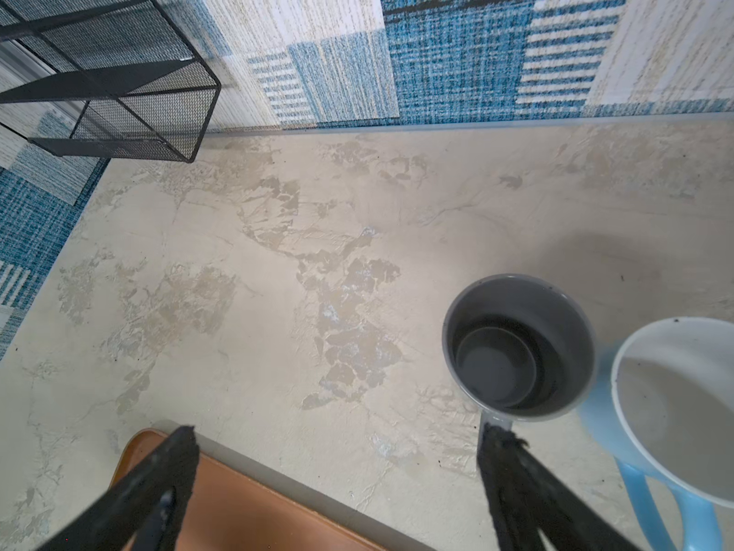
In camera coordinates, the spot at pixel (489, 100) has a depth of 39 cm.
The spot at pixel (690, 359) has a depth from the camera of 22 cm.
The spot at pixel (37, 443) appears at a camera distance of 39 cm.
